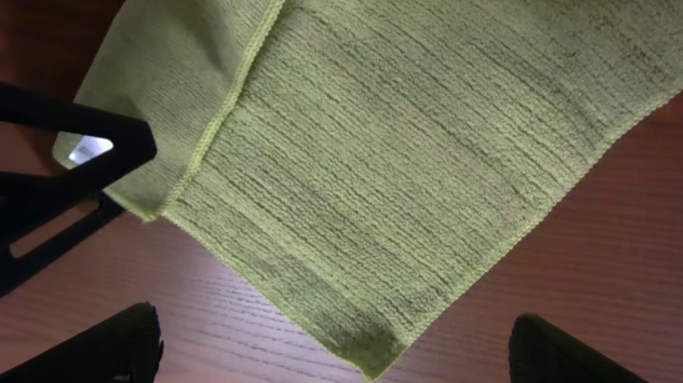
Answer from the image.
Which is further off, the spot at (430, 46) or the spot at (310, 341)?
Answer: the spot at (310, 341)
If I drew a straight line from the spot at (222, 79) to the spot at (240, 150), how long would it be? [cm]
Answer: 3.7 centimeters
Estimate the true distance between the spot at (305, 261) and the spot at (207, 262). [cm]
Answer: 6.2 centimeters
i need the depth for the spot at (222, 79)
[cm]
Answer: 19.8 centimeters
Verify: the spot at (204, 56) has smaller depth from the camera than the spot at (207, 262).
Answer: yes
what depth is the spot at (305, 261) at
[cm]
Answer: 22.1 centimeters
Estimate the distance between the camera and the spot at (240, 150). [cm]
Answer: 21.3 centimeters
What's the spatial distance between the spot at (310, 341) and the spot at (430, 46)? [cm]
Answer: 17.5 centimeters
